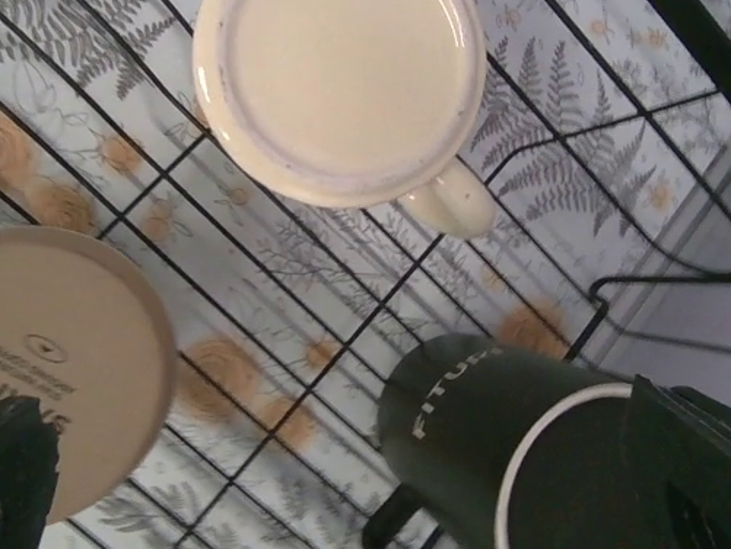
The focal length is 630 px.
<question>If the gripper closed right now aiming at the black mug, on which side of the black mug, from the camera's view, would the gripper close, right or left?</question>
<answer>Left.</answer>
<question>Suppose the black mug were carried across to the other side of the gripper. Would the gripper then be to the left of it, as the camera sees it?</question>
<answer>No.</answer>
